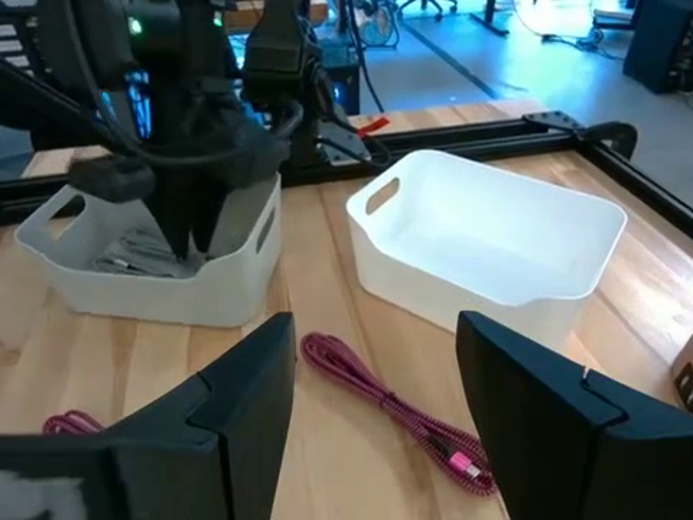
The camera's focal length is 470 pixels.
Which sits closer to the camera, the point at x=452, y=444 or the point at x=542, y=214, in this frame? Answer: the point at x=452, y=444
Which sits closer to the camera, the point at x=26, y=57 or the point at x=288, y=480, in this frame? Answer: the point at x=288, y=480
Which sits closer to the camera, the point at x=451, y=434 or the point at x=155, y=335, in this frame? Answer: the point at x=451, y=434
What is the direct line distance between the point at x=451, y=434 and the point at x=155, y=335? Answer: 245 millimetres
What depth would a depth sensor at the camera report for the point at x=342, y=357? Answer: 347 millimetres
